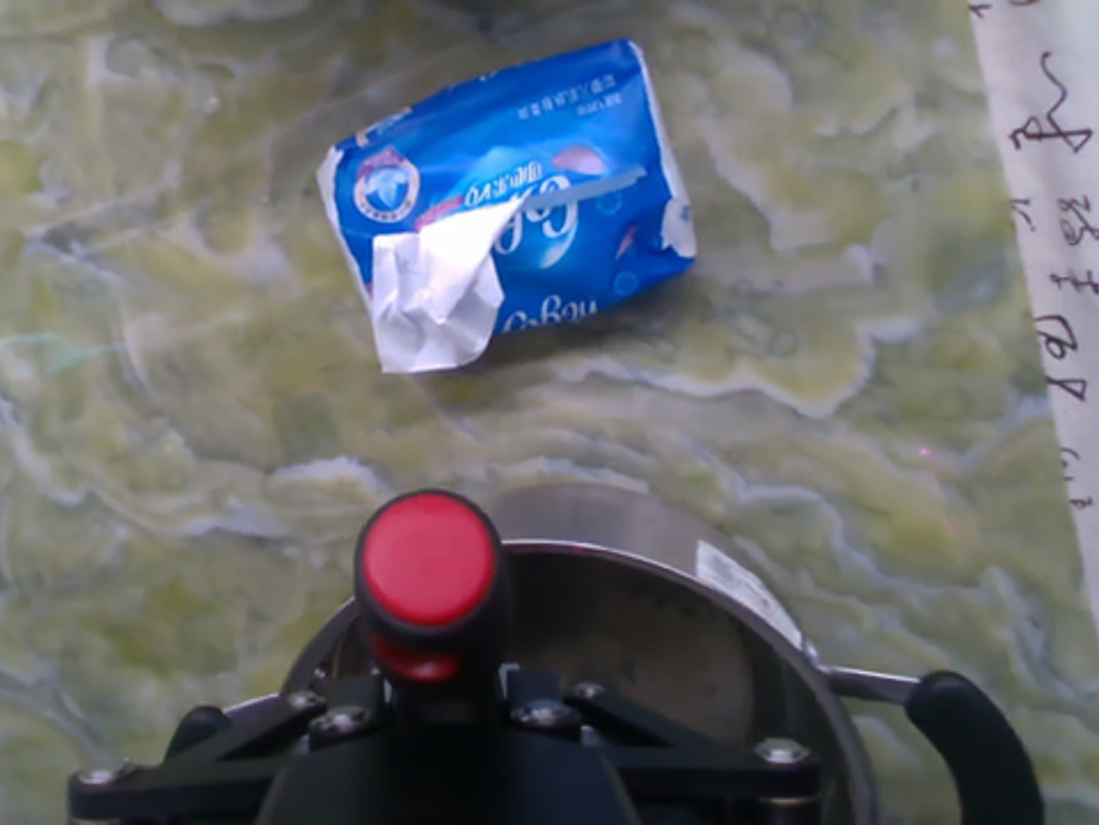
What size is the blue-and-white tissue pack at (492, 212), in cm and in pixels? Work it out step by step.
Actual size ≈ 14.2 cm
Edges: (348, 264), (670, 150)
Size in pixels = √((670 - 348)² + (264 - 150)²) = 342 px
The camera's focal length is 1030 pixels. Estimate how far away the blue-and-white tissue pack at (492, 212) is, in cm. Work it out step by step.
Distance = focal length · actual size / size in pixels = 1030 · 14.2 / 342 = 42.8 cm
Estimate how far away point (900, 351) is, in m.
0.45
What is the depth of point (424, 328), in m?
0.45
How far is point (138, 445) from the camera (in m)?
0.54
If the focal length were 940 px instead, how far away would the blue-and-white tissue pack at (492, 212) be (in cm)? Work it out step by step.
Distance = focal length · actual size / size in pixels = 940 · 14.2 / 342 = 39.0 cm
